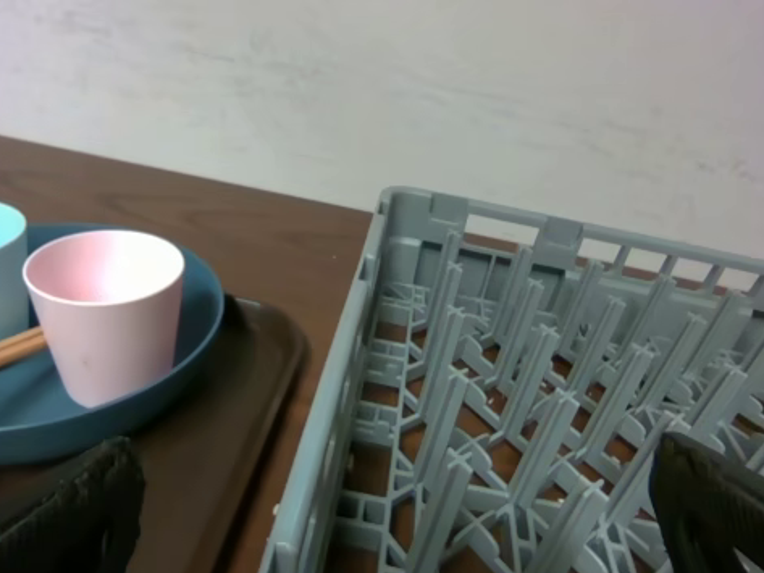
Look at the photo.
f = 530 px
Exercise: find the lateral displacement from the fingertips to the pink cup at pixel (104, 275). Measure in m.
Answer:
Just about 0.166 m left.
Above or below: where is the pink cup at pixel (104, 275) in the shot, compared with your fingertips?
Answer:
In the shot, the pink cup at pixel (104, 275) is above the fingertips.
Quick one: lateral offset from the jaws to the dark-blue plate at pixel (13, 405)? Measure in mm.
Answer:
Roughly 207 mm left for the dark-blue plate at pixel (13, 405).
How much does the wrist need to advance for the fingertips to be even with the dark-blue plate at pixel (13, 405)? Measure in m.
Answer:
0.161 m in the pointing direction.
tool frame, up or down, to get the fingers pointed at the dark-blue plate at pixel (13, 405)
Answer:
For pointing at the dark-blue plate at pixel (13, 405), the required vertical shift in the gripper's own frame is down.
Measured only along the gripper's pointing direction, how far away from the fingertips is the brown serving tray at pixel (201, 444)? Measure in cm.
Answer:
Roughly 15.7 cm ahead of the tips.
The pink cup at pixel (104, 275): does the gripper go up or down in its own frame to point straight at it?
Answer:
In the end effector's frame, pointing straight at the pink cup at pixel (104, 275) requires the gripper to move down.
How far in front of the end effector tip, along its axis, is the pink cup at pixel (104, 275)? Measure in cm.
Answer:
20.8 cm forward.
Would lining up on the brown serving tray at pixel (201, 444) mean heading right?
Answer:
no
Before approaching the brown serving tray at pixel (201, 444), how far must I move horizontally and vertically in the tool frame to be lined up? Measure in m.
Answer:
The sideways and vertical offset from the gripper's axis to the brown serving tray at pixel (201, 444) is 0.103 m left and 0.130 m down.
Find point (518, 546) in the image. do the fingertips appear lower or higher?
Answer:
The fingertips are higher in the image.
